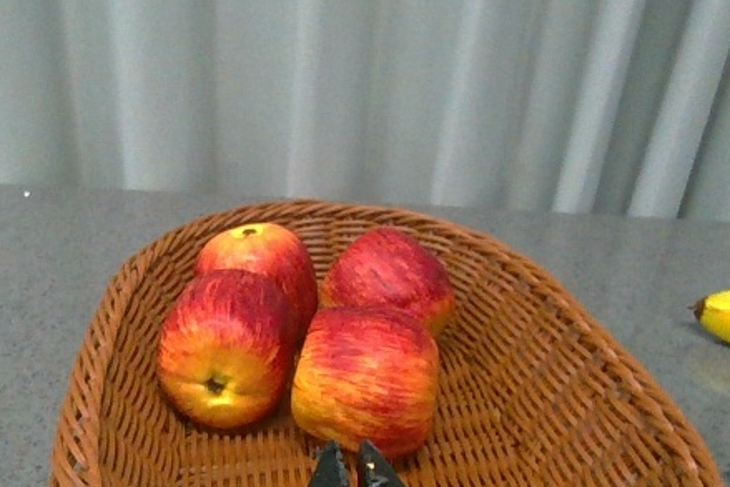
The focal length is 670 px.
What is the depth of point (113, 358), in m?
0.293
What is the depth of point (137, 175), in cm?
66.1
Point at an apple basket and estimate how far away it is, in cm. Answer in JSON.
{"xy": [562, 472], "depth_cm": 28.5}
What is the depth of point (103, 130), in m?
0.657
